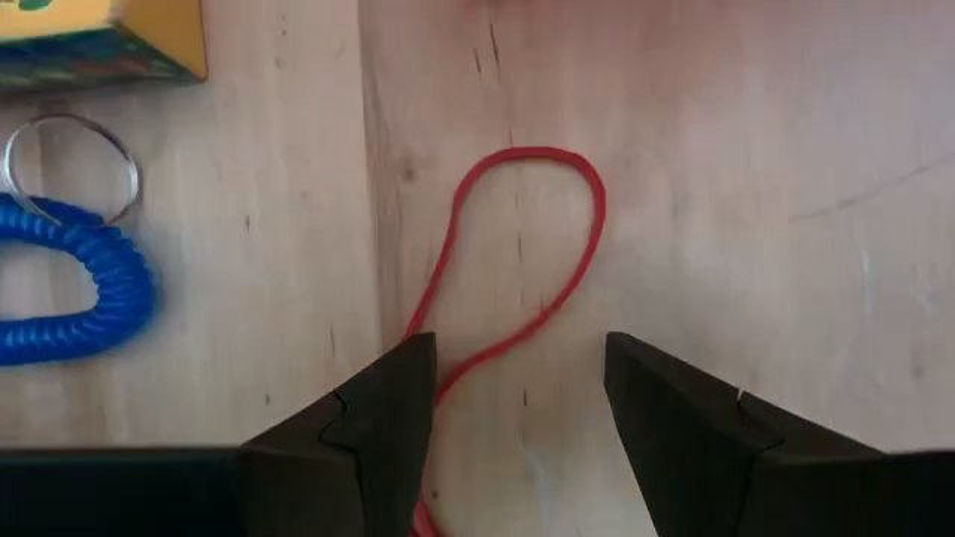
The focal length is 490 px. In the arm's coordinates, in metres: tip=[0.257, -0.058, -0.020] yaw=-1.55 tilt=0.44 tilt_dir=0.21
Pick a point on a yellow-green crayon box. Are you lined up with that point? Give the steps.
Yellow-green crayon box: pixel (78, 44)
Where the gripper would land: (526, 357)
Gap right in the image: about -0.085 m
Gap up in the image: about 0.062 m
Image right, in the arm's axes = (cos(yaw), sin(yaw)) = (cos(-1.55), sin(-1.55)) = (0.021, -1.000)
Image up, in the arm's axes = (-sin(yaw), cos(yaw)) = (1.000, 0.021)
Move = gap right * image right + gap up * image up = -0.085 * (0.021, -1.000) + 0.062 * (1.000, 0.021) = (0.060, 0.086) m
Goal = tip + move = (0.257, -0.058) + (0.060, 0.086) = (0.317, 0.028) m
Length of the move = sqrt(0.060^2 + 0.086^2) = 0.105 m
Lined up (within 0.02 m)? 0.105 >= 0.02, so no
